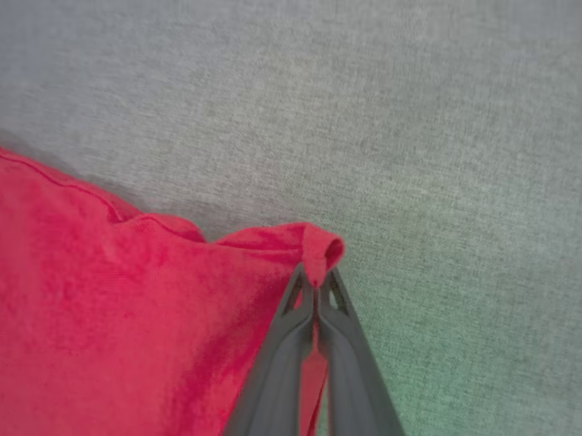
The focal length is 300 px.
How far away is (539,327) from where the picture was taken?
4.00 inches

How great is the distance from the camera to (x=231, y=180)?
0.128m

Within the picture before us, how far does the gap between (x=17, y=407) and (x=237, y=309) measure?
0.338 ft

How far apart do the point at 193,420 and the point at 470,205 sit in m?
0.135

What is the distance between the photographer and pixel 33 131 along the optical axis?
0.148 metres

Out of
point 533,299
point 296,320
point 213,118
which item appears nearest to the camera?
point 296,320

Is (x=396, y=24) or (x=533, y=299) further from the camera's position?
(x=396, y=24)

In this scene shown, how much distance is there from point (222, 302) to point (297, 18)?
5.11 inches

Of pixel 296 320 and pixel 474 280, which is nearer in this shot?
pixel 296 320

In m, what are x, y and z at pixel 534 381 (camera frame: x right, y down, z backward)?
(0.091, 0.061, -0.099)

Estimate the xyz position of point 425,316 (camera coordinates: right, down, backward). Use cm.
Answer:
(5.1, 3.7, -10.8)

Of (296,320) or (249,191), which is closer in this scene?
(296,320)

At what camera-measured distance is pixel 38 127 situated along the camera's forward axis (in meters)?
0.148

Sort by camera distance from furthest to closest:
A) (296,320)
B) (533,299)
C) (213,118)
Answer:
(213,118) > (533,299) > (296,320)

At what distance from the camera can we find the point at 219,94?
0.137 m

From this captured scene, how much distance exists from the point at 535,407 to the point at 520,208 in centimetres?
7.6

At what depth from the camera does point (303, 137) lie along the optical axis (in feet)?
0.419

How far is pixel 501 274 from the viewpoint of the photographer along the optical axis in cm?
10.7

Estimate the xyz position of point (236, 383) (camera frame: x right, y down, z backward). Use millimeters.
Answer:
(-21, 63, -111)

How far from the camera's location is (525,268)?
0.348 ft

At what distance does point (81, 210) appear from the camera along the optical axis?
0.127 metres

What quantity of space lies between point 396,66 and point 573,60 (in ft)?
0.258

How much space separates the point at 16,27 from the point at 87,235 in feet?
0.429
